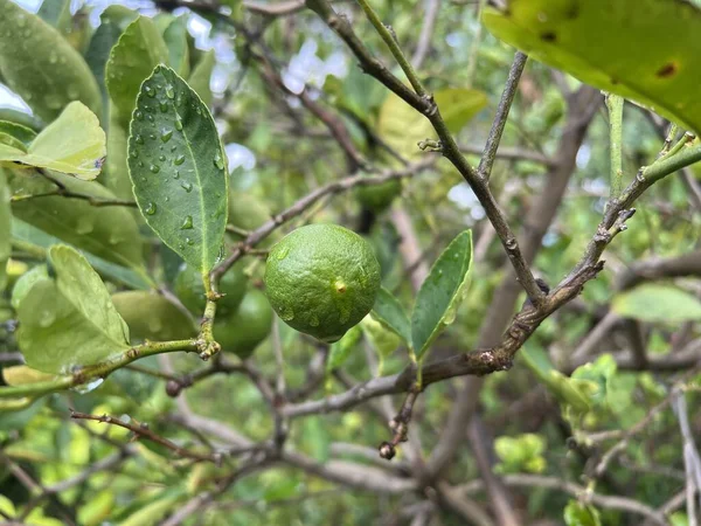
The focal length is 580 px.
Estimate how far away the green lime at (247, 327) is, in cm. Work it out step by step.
Edge pixels: (221, 349), (268, 303)
Physical size ~ 2.9 cm
Apparent size = sqrt((268 - 221)**2 + (349 - 303)**2) = 66 px
Depth = focal length * physical size / apparent size = 580 * 2.9 / 66 = 25.5 cm
